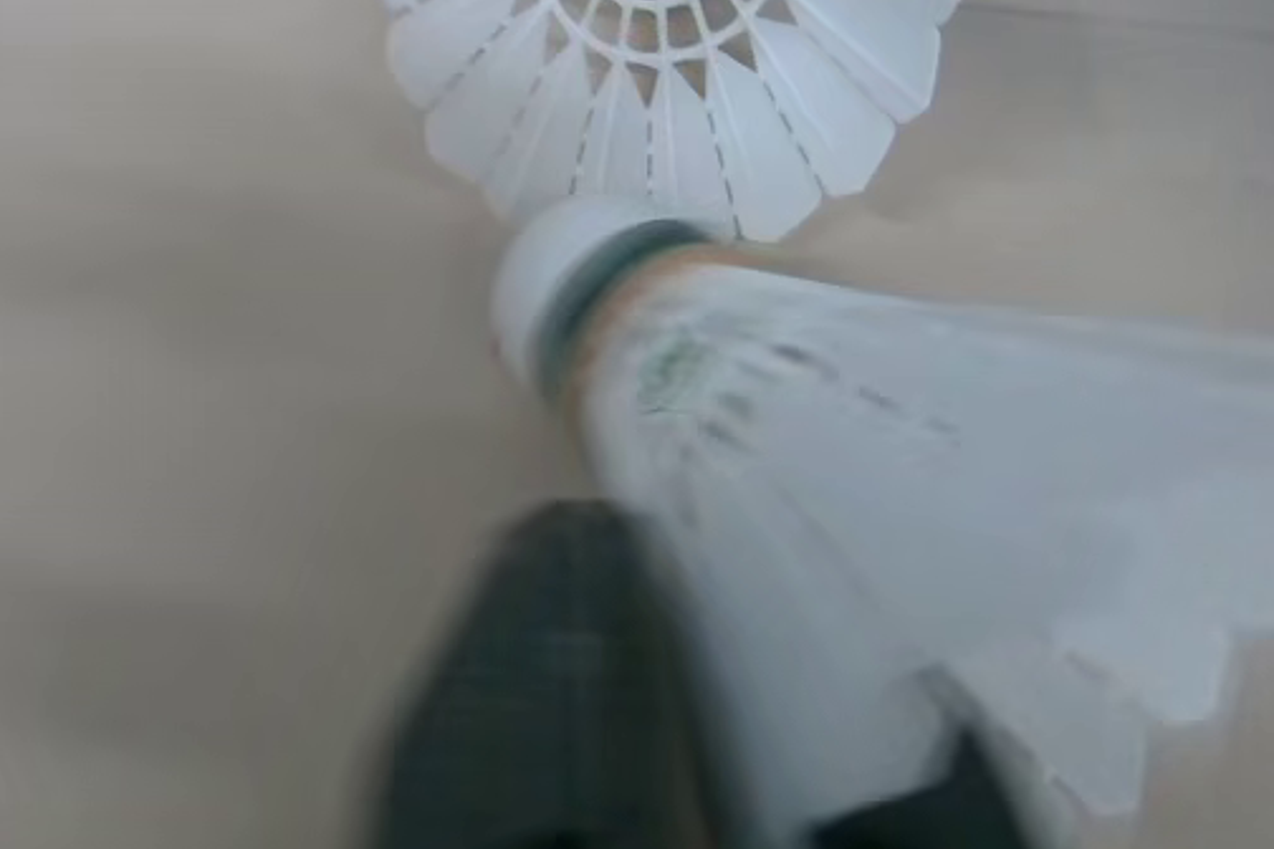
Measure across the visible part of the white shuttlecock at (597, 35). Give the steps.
Actual span ~ 7.4 cm
Edge pixels: (393, 35), (936, 35)
Apparent span = 936 - 393 = 543 px
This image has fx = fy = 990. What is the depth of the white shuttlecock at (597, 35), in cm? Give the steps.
Depth = focal length * actual span / apparent span = 990 * 7.4 / 543 = 13.5 cm
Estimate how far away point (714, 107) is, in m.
0.130
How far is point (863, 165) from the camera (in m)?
0.133
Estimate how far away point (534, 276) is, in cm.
11.1
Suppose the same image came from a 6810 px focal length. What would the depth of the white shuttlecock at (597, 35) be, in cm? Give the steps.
Depth = focal length * actual span / apparent span = 6810 * 7.4 / 543 = 92.8 cm
